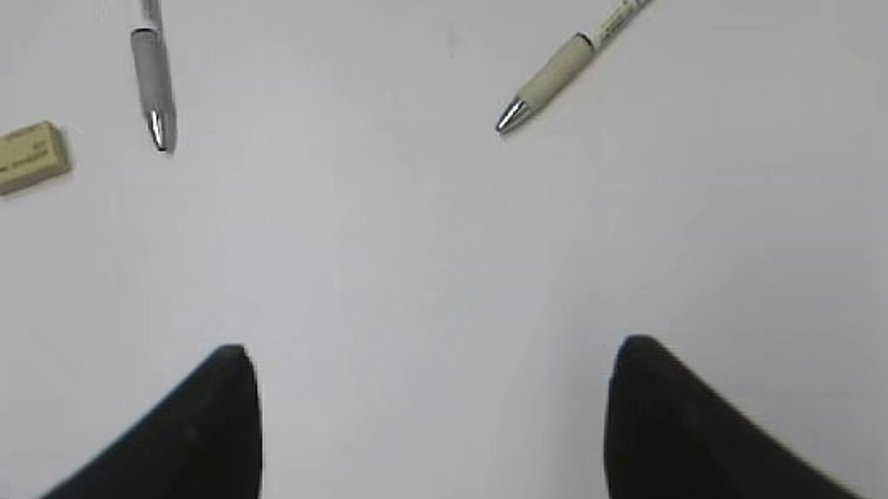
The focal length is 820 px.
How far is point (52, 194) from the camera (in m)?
0.36
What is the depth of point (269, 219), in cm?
34.8
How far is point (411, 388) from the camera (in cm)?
32.9
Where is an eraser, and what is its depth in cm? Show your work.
Pixel: (24, 155)
Endpoints: (14, 132), (32, 183)
Span in pixels = sqrt((32 - 14)^2 + (183 - 132)^2) = 54 px
Real span ≈ 2.3 cm
Distance = focal length * real span / span in pixels = 820 * 2.3 / 54 = 34.9 cm
